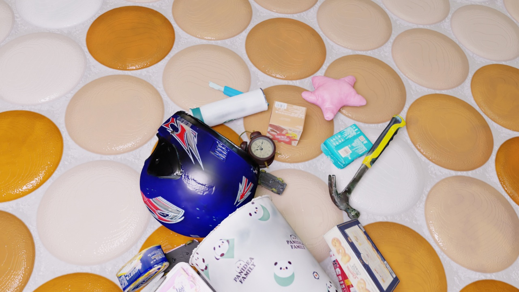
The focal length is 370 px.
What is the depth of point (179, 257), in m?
0.861
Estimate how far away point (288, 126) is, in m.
1.004
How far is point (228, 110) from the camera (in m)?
1.016
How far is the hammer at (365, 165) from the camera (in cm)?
100.9
